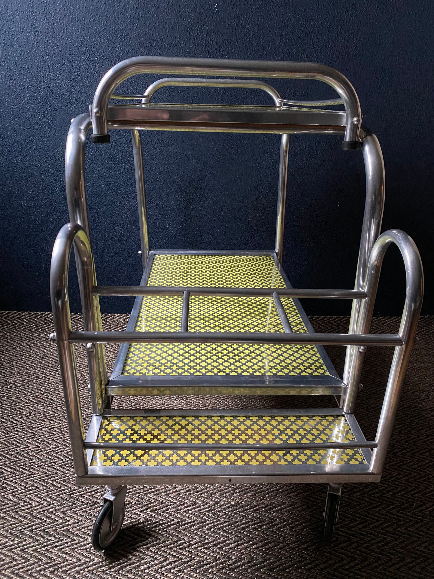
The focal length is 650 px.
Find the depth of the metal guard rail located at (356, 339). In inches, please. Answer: 30.7
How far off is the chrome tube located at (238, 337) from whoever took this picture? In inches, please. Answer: 30.4
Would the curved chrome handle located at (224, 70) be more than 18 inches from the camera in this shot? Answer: yes
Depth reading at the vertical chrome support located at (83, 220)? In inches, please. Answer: 35.2
